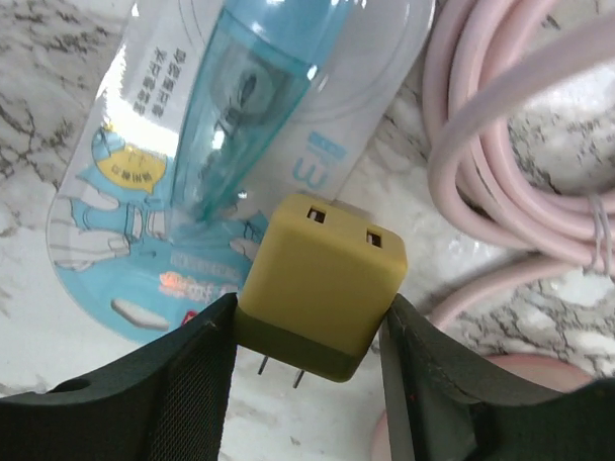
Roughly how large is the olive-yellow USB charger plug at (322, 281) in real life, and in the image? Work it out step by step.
Physical size ≈ 4.8 cm
Edges: (286, 363), (352, 214)
Size in pixels = √((352 − 286)² + (363 − 214)²) = 163 px
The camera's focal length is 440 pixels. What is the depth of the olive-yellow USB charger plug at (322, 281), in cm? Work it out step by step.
Distance = focal length × physical size / size in pixels = 440 × 4.8 / 163 = 13.0 cm
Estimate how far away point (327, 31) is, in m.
0.105
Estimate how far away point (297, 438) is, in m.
0.199
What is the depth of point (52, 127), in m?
0.134
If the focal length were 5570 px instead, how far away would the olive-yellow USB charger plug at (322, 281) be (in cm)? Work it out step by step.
Distance = focal length × physical size / size in pixels = 5570 × 4.8 / 163 = 164.0 cm
